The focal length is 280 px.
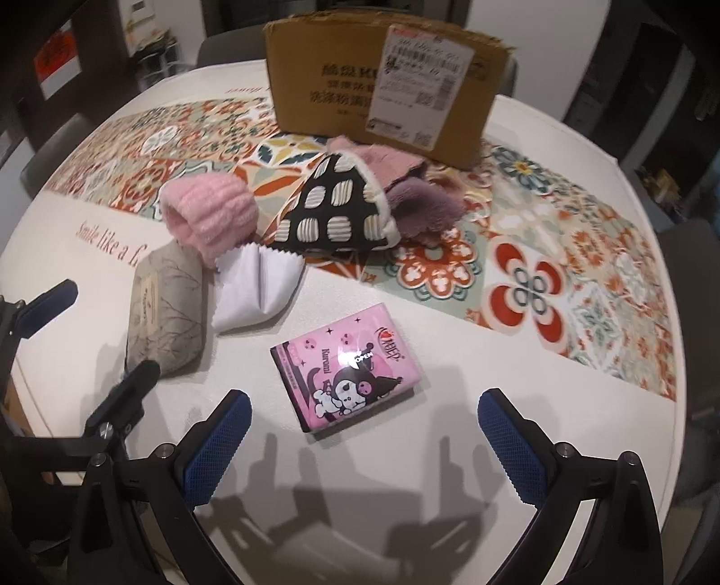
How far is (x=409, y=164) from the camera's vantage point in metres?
0.17

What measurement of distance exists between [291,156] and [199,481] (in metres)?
0.29

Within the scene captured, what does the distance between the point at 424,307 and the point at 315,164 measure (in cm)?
18.3

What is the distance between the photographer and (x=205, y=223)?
0.492ft

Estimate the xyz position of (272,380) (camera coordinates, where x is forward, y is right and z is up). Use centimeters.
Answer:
(16.5, -5.8, -4.4)

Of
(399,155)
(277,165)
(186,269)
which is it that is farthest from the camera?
(277,165)

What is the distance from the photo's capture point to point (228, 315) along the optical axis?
6.54 inches

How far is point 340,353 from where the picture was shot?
14.6 centimetres

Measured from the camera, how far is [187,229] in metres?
0.18

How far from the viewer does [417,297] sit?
0.19 metres

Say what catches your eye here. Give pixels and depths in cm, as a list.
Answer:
- pink tissue pack [347,378]: 14.1 cm
- black spotted pouch [338,212]: 16.6 cm
- upright cardboard box [383,86]: 19.7 cm
- patterned runner [563,252]: 22.6 cm

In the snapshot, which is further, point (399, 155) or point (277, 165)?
point (277, 165)

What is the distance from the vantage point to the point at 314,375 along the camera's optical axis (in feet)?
0.46

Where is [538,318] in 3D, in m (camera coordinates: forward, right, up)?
(0.193, 0.141, -0.007)

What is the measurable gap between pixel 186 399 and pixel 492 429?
182mm

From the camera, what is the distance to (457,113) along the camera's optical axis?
0.20m

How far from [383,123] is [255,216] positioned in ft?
0.54
